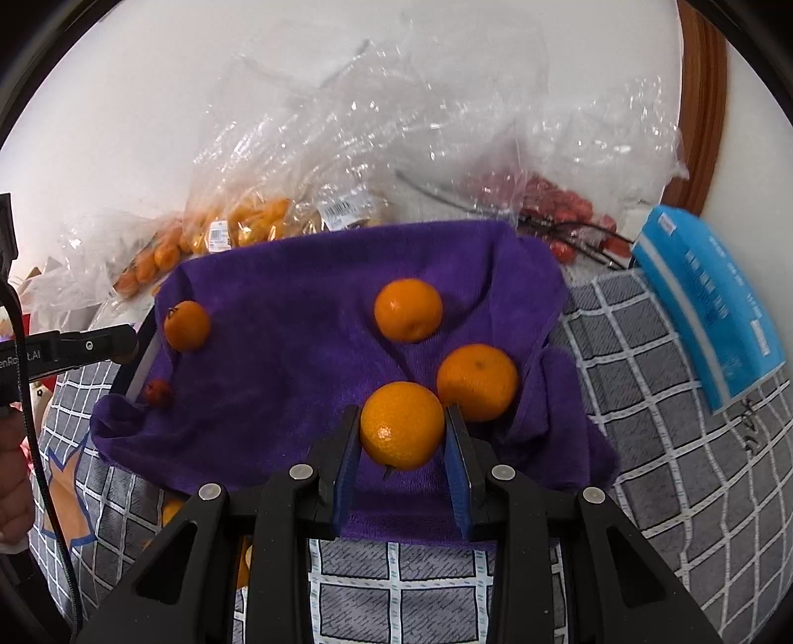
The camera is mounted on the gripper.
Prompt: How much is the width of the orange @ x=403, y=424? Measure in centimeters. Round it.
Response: 3 cm

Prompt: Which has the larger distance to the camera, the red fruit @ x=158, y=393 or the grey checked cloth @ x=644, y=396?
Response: The red fruit

